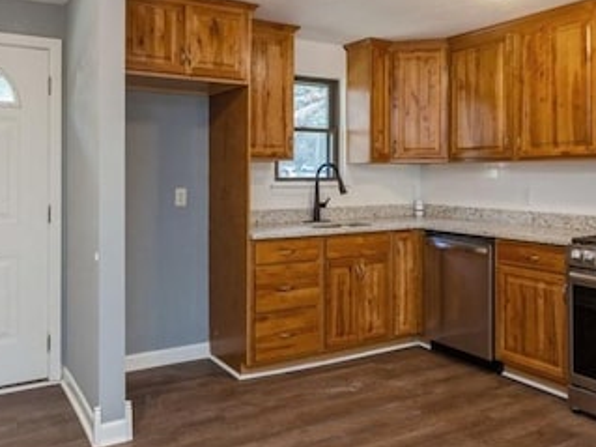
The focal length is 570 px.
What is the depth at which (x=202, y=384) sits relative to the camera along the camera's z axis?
3.73 m

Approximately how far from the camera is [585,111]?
350 cm

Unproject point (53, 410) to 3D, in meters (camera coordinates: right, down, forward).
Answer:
(-1.37, 1.03, 3.29)

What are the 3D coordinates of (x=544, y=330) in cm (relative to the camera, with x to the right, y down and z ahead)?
(149, 63, 360)

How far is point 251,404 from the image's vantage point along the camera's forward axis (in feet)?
11.2

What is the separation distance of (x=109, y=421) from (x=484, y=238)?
8.37 ft

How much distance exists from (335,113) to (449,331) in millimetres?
1926

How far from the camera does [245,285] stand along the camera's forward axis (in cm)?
376

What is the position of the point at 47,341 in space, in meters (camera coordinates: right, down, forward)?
(-1.57, 0.73, 3.66)

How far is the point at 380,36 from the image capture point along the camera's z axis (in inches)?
173

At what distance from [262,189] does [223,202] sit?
486 mm

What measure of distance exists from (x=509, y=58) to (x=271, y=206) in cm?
202

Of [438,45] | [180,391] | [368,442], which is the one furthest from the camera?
[438,45]

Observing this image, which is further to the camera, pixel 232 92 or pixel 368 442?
pixel 232 92

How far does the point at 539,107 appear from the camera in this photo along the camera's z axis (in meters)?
3.79

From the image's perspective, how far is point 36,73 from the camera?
3.44 meters

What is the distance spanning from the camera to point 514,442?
9.88ft

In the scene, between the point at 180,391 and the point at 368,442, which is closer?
the point at 368,442

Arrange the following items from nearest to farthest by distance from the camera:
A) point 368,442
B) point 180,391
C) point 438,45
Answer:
point 368,442 → point 180,391 → point 438,45

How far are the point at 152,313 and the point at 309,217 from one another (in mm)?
1380

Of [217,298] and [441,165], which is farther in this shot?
[441,165]

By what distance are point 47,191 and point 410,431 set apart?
99.5 inches

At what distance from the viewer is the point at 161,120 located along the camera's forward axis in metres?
3.92
